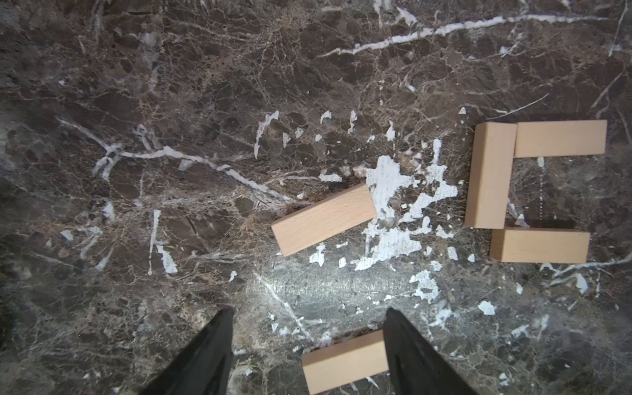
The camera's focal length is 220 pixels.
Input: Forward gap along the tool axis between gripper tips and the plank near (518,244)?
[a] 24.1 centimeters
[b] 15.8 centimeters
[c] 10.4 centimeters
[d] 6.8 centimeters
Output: c
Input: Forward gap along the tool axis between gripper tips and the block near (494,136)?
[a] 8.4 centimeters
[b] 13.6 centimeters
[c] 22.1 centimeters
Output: b
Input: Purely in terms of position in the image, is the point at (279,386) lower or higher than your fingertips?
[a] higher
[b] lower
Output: b
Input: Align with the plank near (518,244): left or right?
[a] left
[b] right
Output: b
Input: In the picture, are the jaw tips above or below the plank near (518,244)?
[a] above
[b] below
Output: b
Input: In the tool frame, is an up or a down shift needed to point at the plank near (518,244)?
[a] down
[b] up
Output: a
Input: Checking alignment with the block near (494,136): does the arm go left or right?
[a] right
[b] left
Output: a
